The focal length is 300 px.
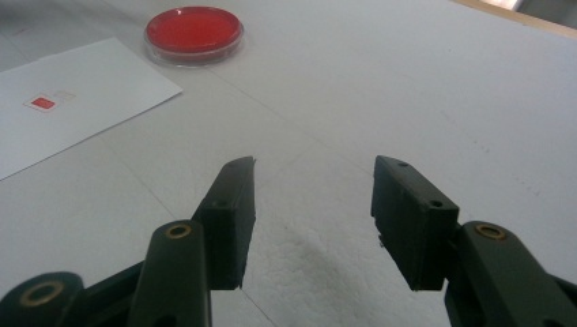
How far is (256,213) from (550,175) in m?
0.18

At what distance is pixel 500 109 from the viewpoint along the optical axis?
0.708ft

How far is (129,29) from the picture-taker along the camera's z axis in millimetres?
261

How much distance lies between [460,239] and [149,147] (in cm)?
16.0

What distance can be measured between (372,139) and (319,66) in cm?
8.7

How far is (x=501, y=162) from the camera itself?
0.18m

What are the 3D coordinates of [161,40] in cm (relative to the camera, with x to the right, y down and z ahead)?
(-9.6, -9.4, 22.4)

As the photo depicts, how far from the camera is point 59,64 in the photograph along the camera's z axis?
0.22 meters

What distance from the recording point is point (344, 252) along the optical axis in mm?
135

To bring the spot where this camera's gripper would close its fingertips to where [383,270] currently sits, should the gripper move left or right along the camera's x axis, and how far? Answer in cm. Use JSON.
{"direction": "right", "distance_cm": 3.3}

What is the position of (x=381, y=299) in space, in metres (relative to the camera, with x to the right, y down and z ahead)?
(0.039, 0.056, 0.123)

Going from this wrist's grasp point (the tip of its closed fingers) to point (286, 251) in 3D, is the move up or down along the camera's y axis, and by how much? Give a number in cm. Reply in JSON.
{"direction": "down", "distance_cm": 3.1}

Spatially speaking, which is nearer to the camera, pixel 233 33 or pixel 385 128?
pixel 385 128

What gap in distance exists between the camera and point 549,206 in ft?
0.52

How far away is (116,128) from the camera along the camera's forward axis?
0.589 feet

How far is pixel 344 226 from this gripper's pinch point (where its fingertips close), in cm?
4.3

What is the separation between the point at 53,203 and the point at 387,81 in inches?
8.98

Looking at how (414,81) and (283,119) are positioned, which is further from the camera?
(414,81)

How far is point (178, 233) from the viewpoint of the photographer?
0.219ft

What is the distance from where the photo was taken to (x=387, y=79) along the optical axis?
0.23 metres

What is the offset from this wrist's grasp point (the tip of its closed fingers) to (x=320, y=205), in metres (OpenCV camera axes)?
(0.008, 0.013, 0.039)

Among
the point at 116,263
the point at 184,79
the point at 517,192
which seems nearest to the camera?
the point at 116,263

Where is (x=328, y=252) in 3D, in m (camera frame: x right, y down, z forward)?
(0.019, 0.040, 0.135)

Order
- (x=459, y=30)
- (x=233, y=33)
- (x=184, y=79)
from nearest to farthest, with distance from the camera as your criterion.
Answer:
(x=184, y=79) < (x=233, y=33) < (x=459, y=30)

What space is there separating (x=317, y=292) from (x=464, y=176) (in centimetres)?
11.2

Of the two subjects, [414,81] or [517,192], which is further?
[414,81]

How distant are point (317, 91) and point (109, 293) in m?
0.18
